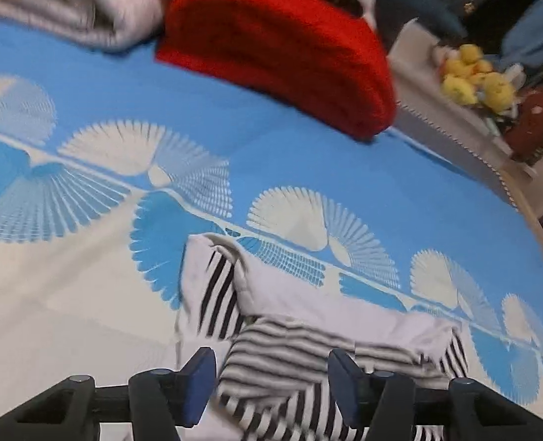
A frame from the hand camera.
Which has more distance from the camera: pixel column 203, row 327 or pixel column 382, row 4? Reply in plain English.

Pixel column 382, row 4 is further away.

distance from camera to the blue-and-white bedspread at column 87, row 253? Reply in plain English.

14.4 inches.

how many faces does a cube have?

six faces

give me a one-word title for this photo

bedding

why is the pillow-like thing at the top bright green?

it's actually red

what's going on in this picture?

a black gripper is reaching over a bed with a patterned cover, where a crumpled black-and-white striped cloth is lying.

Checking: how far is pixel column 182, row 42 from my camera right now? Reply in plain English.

About 28.6 inches.

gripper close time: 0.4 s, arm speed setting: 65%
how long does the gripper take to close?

0.4 s

